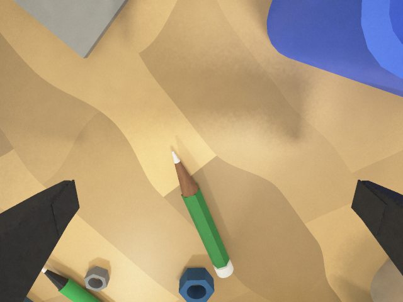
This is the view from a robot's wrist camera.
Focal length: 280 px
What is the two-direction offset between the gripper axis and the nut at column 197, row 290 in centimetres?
left by 0.8 centimeters and down by 9.8 centimeters
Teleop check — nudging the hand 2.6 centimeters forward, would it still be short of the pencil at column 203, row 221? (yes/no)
yes
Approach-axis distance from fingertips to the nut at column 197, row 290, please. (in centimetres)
4.2 centimeters
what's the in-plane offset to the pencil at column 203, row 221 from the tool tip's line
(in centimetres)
left by 0.4 centimeters and down by 4.0 centimeters
